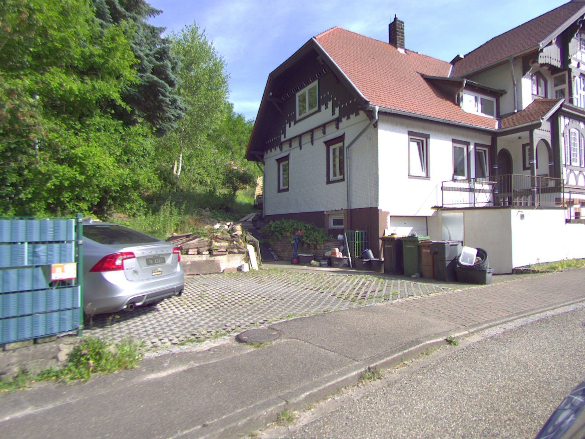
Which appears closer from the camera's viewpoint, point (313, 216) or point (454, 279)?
point (454, 279)

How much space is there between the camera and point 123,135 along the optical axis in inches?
501

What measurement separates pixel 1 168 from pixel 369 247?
10.8 meters

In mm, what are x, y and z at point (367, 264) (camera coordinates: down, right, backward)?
(1309, 2242, -10966)

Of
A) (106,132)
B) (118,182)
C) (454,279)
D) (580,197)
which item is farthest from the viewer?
(580,197)

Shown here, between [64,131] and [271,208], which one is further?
[271,208]

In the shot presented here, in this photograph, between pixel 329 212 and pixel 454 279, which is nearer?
pixel 454 279

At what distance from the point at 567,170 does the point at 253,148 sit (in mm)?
13417

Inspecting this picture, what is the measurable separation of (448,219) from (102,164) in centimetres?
1119

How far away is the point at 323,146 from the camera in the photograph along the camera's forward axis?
46.7ft

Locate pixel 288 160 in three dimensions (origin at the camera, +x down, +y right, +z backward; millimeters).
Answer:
(-2662, -208, -16875)

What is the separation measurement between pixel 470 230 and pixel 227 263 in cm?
782

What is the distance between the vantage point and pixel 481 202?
554 inches

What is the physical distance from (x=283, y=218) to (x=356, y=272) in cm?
459

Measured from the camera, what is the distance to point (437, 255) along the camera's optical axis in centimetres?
883

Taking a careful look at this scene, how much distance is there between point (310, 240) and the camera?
1263 cm

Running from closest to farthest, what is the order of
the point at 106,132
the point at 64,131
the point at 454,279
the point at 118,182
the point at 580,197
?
the point at 454,279 < the point at 64,131 < the point at 118,182 < the point at 106,132 < the point at 580,197

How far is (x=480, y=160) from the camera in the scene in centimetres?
1664

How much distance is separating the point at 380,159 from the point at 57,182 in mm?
9217

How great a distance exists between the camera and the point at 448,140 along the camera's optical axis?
519 inches

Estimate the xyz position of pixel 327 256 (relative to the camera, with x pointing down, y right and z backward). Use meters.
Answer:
(1.18, 1.13, -11.94)

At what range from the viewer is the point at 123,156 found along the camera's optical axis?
11.6 metres

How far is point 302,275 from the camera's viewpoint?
9613 millimetres
